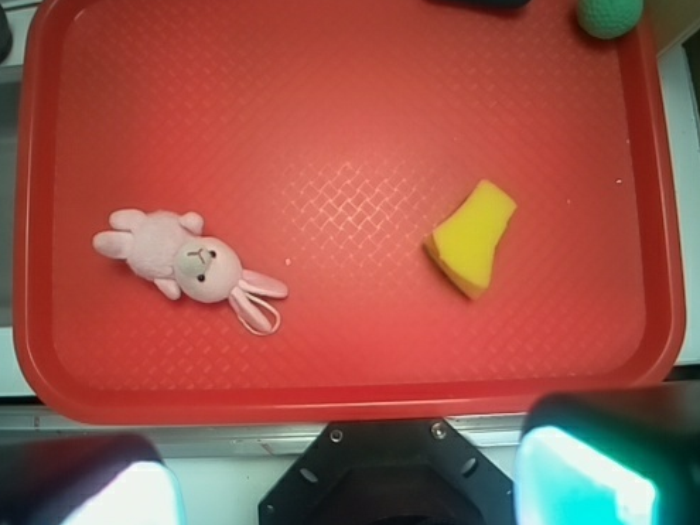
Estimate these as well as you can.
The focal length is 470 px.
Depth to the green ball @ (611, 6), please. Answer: 28.6 cm.
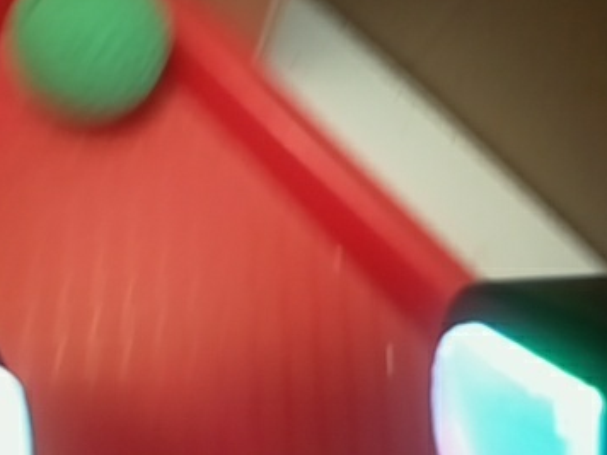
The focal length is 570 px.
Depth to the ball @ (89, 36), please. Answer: 12.1 cm.
